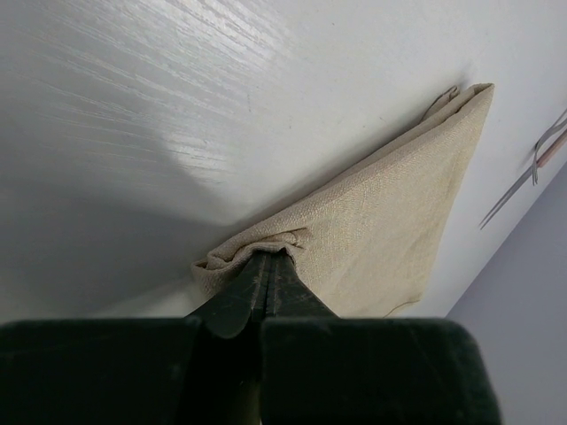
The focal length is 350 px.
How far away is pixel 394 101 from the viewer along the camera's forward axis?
0.163m

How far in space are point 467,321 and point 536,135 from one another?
19.72 inches

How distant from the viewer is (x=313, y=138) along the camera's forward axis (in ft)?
0.461

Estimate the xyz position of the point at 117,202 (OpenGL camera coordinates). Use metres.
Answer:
(-0.049, 0.004, -0.101)

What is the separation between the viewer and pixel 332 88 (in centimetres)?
13.1

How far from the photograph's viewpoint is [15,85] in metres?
0.071

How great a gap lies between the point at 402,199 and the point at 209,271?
0.128 metres

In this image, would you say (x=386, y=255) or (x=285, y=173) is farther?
(x=386, y=255)

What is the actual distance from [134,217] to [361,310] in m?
0.226

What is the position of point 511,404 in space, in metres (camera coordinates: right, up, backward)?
(0.454, -0.376, -0.690)

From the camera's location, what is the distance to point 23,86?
0.072 meters

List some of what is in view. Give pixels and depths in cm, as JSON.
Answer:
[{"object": "white table", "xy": [177, 106], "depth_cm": 9.6}, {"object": "napkin", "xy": [390, 204], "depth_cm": 20.1}]

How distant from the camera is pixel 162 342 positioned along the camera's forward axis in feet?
0.107

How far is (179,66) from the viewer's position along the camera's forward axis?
0.090 metres

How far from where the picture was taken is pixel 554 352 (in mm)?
648

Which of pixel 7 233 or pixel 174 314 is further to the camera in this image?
pixel 174 314

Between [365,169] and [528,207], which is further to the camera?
[528,207]

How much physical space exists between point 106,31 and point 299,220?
3.91 inches
